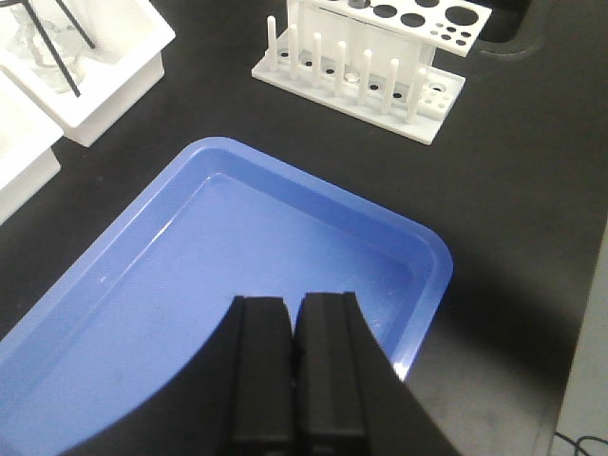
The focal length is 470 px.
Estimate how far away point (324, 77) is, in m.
0.507
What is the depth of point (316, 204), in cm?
41.7
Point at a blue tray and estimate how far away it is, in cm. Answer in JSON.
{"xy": [231, 222], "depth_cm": 42.5}
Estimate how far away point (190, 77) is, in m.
0.536
